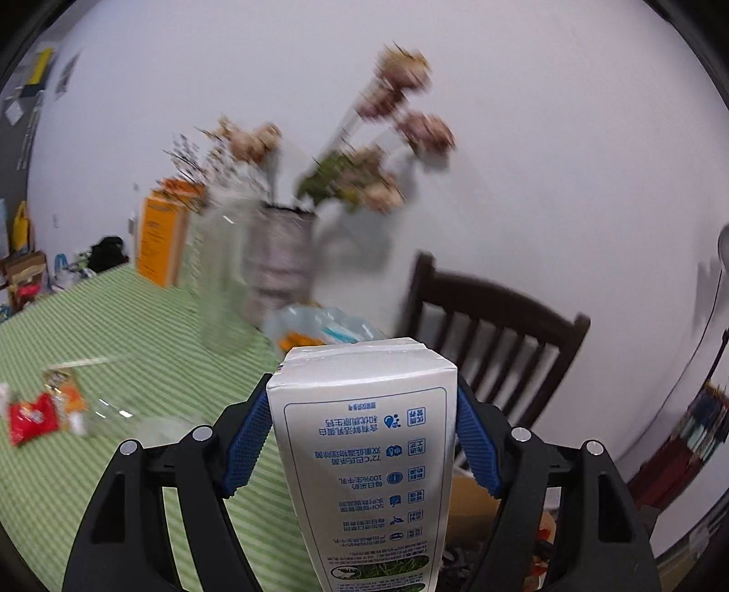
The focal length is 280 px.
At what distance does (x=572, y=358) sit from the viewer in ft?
1.51

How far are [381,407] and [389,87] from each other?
38.7 centimetres

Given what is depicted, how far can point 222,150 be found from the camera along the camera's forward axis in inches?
20.14

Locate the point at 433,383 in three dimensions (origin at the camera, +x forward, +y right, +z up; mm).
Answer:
(98, 27, -29)

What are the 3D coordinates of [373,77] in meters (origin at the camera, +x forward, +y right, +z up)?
(0.447, 0.028, 0.480)

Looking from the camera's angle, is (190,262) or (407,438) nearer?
(407,438)

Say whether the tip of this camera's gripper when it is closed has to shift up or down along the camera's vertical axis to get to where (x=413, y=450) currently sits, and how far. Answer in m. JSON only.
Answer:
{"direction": "down", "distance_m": 0.021}

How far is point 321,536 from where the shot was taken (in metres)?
0.09

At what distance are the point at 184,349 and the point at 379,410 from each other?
0.44 metres

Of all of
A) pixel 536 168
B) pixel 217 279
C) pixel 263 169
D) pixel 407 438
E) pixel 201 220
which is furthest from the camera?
pixel 263 169

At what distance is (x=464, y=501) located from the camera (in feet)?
1.21

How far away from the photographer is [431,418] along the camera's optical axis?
0.10m

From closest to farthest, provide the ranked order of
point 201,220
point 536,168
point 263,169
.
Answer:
point 201,220 < point 536,168 < point 263,169

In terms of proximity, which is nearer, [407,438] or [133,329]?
[407,438]

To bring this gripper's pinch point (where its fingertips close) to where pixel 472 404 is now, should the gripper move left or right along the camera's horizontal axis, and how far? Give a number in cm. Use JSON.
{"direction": "right", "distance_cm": 4.0}

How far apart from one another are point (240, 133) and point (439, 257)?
46.8 cm

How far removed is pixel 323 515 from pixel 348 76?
2.240 ft

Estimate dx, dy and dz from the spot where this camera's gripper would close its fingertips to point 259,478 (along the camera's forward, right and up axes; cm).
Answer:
(12.9, -11.5, -16.2)

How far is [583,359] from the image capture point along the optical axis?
23.15 inches

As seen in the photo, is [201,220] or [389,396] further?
[201,220]

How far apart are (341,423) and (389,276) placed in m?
0.54

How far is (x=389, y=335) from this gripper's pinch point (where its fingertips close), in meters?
0.53

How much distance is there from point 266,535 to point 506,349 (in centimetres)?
52.5

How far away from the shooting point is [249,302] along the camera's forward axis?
1.515 feet

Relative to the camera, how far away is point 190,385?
34.5 cm

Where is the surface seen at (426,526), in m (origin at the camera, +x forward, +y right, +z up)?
(0.096, 0.030, -0.102)

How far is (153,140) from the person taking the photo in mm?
576
